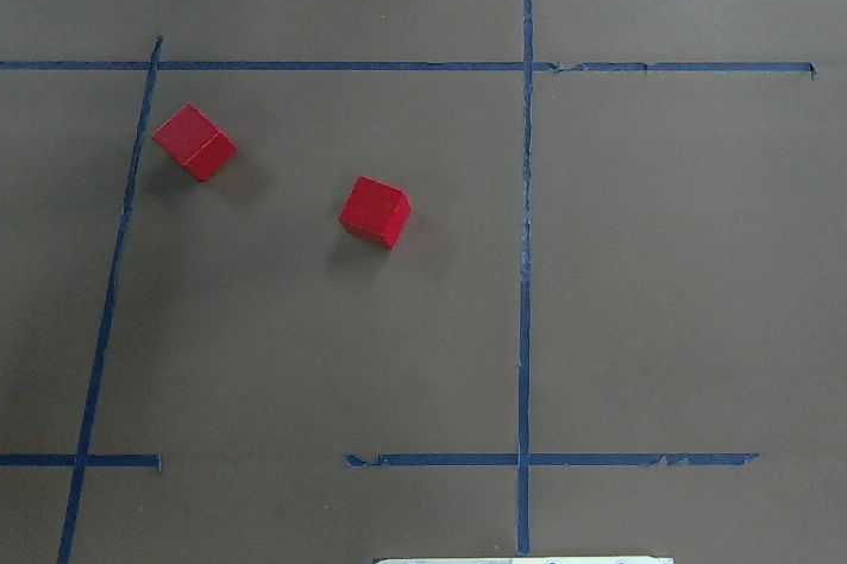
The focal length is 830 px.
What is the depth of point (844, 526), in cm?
73.7
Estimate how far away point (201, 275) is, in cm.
81.8
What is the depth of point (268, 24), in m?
0.914
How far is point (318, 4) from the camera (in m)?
0.924
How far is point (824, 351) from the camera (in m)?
0.794
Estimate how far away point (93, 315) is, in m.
0.798
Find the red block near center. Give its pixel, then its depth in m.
(375, 211), 0.786 m
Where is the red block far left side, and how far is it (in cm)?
(204, 149), 81.6 cm
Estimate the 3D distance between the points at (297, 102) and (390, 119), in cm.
10.2
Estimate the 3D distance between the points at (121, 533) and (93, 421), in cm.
10.3
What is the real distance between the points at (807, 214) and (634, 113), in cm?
20.4
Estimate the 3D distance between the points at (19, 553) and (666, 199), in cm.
66.6
